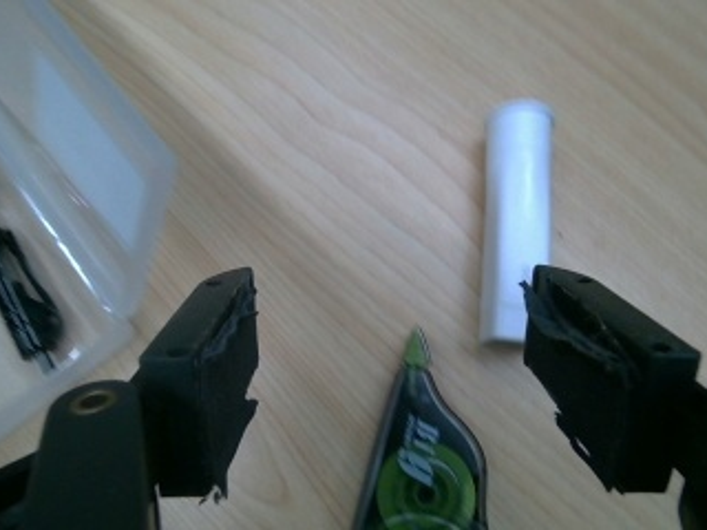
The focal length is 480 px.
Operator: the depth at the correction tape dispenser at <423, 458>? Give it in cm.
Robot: 15.1
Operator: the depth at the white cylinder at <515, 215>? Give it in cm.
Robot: 16.8
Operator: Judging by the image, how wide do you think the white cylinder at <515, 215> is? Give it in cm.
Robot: 2.3
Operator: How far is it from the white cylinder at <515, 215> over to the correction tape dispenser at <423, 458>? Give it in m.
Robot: 0.088
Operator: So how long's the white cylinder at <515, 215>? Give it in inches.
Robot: 3.5
